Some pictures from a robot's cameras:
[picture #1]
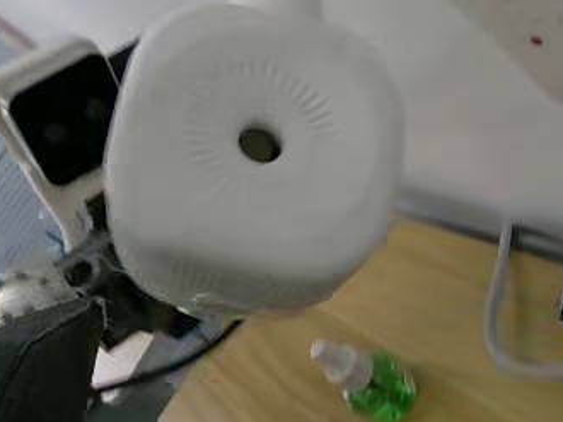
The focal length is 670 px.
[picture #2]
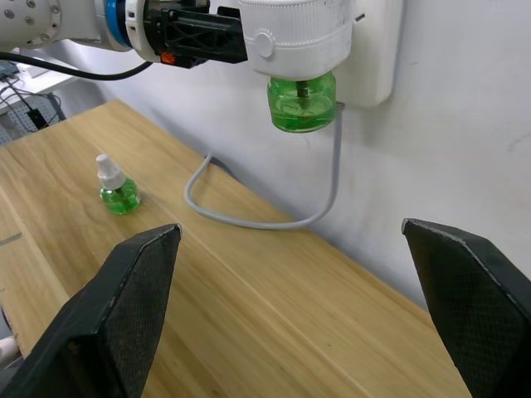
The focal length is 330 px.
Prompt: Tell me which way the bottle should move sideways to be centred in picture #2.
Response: right

